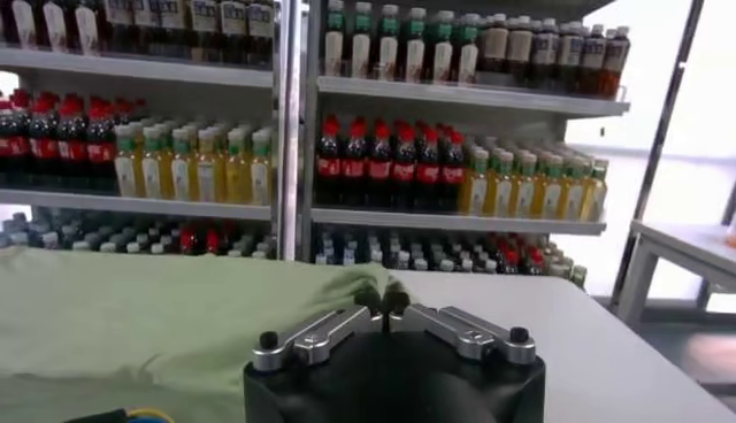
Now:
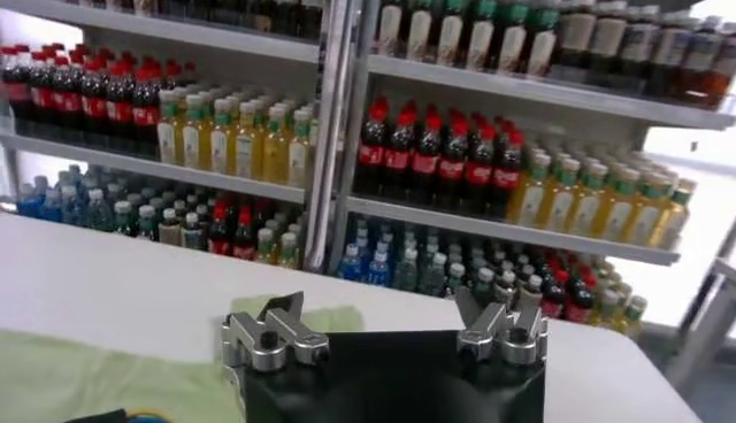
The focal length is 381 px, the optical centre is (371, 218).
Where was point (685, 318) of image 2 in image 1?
[618, 281]
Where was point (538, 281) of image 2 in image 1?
[493, 264]
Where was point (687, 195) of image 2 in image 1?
[603, 172]
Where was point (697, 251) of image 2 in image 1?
[622, 224]
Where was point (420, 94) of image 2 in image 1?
[367, 110]
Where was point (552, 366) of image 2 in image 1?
[512, 307]
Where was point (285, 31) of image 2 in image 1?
[236, 61]
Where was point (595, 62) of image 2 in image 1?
[512, 68]
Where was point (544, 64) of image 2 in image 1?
[471, 73]
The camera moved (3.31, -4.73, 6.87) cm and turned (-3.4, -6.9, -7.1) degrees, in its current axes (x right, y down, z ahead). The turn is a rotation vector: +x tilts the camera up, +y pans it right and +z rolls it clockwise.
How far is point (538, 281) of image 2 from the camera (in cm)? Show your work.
In image 1: (493, 264)
Lens distortion: small
Corrected for the turn = (493, 264) rotated by (3.4, 6.9, 7.1) degrees = (539, 261)
Disparity in y = 261 - 281 = -20 px
Pixels from centre = 261 - 218 = 43 px
Depth = (focal length × move down - pixels from centre × move ahead) / disparity = (381 × (-4.73) - 43 × 6.87) / (-20) = (-1802.13 - 295.41) / (-20) = -2097.54 / (-20) = 104.9 cm
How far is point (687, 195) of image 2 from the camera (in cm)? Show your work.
In image 1: (603, 172)
Lens distortion: small
Corrected for the turn = (603, 172) rotated by (3.4, 6.9, 7.1) degrees = (679, 179)
Disparity in y = 179 - 195 = -16 px
Pixels from centre = 179 - 218 = -39 px
Depth = (focal length × move down - pixels from centre × move ahead) / disparity = (381 × (-4.73) - (-39) × 6.87) / (-16) = (-1802.13 - (-267.93)) / (-16) = -1534.2 / (-16) = 95.9 cm
